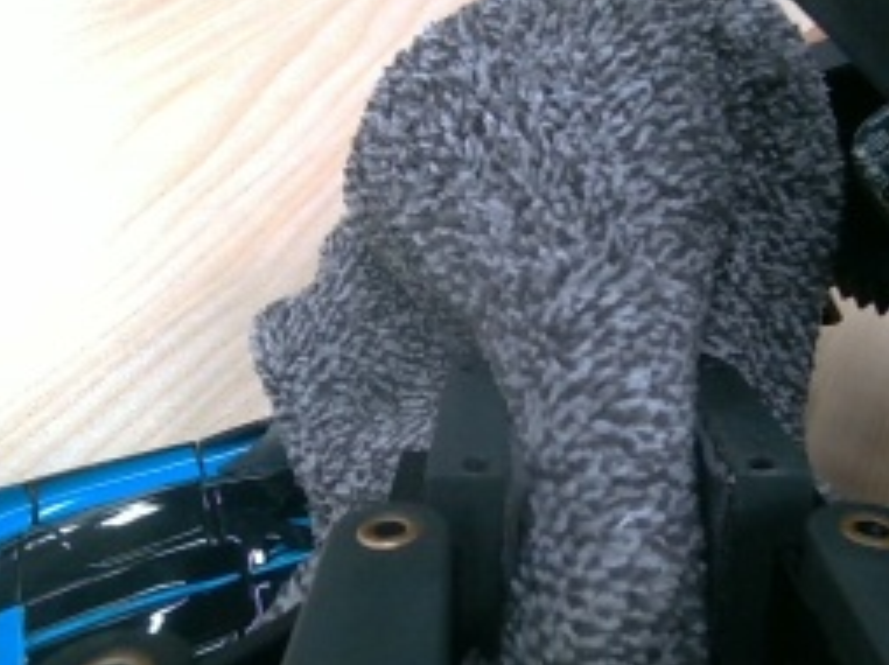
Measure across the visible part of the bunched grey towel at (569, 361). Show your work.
True size ≈ 8.6 cm
Opposite edges: (257, 325), (807, 389)
Apparent size = √((807 - 257)² + (389 - 325)²) = 554 px
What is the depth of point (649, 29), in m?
0.092
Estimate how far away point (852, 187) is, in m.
0.102
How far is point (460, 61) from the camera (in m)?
0.096
